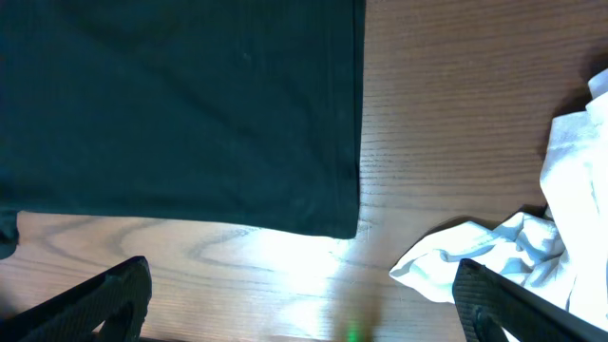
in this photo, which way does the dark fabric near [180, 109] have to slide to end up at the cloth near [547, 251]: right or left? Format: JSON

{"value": "right"}

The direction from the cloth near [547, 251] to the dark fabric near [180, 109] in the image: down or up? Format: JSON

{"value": "up"}

